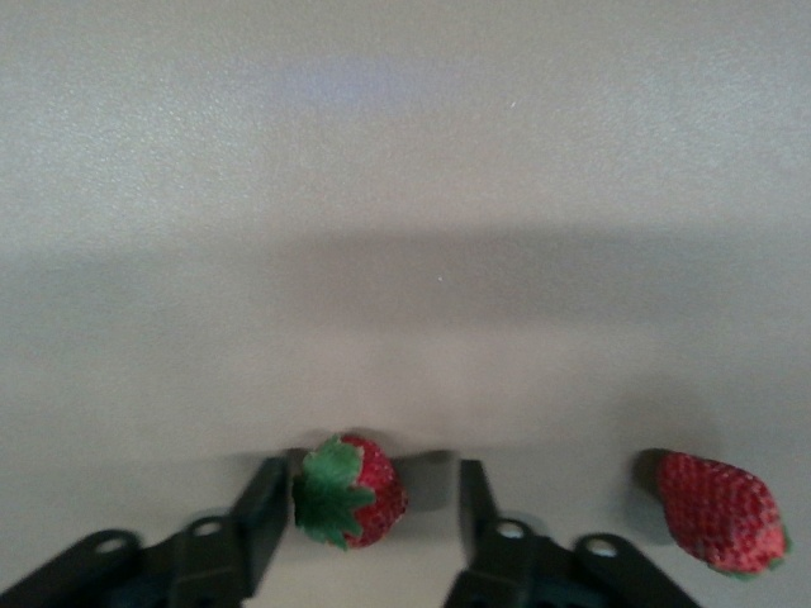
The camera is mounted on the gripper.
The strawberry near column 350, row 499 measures 0.03 m across.
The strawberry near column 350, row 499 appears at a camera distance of 0.13 m.
